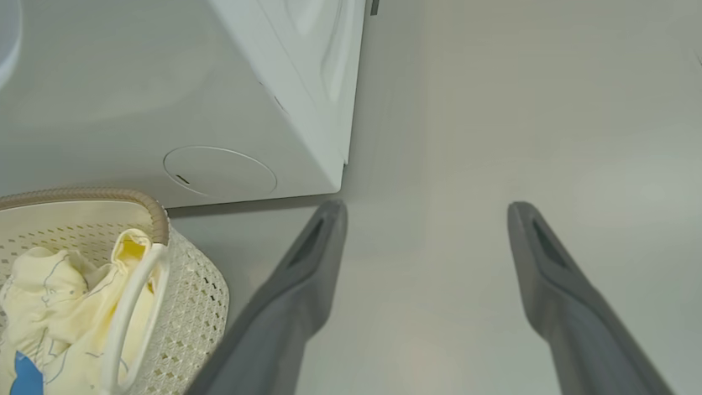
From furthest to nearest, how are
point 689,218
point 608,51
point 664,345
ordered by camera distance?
point 608,51 → point 689,218 → point 664,345

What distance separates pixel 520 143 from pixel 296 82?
0.277m

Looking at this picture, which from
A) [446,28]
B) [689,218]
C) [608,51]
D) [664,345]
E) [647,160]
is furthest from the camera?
[446,28]

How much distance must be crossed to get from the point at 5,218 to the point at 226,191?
8.27 inches

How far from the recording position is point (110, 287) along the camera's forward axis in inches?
17.09

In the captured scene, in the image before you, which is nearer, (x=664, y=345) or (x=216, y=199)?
(x=664, y=345)

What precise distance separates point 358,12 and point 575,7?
0.335 meters

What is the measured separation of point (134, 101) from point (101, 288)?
0.191m

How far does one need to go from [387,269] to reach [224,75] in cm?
24.7

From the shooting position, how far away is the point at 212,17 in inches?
11.73

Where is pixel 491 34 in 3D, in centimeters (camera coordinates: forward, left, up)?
(61.0, -21.3, 24.9)

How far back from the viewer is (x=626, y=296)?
0.363m

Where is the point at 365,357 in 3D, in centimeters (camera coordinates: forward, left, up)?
(40.9, -1.4, -15.8)

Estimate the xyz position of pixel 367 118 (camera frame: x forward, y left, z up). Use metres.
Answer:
(0.584, -0.023, 0.112)

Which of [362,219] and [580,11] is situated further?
[580,11]

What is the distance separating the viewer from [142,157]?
1.450ft

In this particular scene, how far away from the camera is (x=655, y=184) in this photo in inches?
16.26

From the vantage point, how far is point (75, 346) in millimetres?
392

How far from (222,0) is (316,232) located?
25.0 centimetres

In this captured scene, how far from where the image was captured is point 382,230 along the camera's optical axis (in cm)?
48.1

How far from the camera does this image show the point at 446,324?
401 millimetres

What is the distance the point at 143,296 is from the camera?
1.183ft

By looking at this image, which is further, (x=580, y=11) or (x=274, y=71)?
(x=580, y=11)
